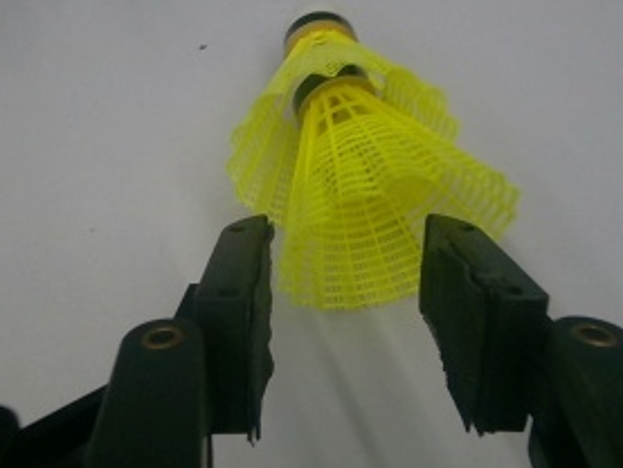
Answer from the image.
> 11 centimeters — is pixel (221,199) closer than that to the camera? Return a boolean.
False
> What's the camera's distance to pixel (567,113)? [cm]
18.6 centimeters
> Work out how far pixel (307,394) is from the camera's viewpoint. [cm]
14.7 centimeters
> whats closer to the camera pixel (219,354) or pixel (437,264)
Pixel (219,354)
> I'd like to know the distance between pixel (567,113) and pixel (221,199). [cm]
13.4 centimeters
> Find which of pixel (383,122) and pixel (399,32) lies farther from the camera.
Pixel (399,32)
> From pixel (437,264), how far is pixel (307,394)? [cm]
7.3 centimeters
